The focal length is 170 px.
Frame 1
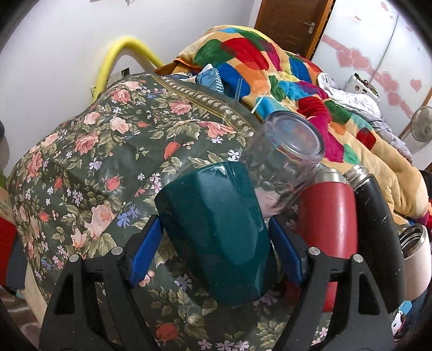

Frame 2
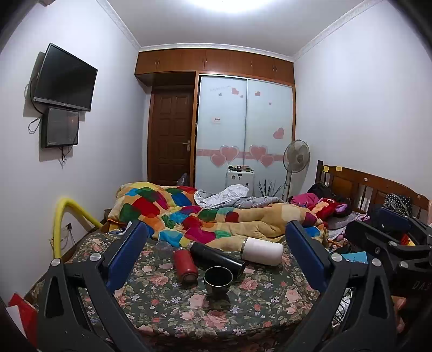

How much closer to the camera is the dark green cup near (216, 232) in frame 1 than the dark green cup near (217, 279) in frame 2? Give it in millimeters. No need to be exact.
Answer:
304 mm
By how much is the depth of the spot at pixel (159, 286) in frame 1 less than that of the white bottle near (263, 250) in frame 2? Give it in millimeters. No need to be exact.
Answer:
379 mm
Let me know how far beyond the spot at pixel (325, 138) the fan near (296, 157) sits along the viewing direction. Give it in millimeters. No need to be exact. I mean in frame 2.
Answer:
299 mm
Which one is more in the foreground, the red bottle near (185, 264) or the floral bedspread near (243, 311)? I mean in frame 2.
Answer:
The floral bedspread
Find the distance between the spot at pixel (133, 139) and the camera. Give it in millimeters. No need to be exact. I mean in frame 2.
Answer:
2465 mm
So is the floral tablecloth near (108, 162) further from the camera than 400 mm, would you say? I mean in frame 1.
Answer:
No
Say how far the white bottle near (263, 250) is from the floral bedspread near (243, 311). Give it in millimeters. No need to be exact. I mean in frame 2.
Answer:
218 mm
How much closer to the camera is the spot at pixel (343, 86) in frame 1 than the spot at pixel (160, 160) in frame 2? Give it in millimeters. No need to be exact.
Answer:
1745 mm
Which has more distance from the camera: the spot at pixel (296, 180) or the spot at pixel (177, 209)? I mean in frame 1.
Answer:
The spot at pixel (296, 180)
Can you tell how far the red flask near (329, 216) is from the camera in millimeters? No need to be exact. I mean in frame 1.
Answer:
104 mm
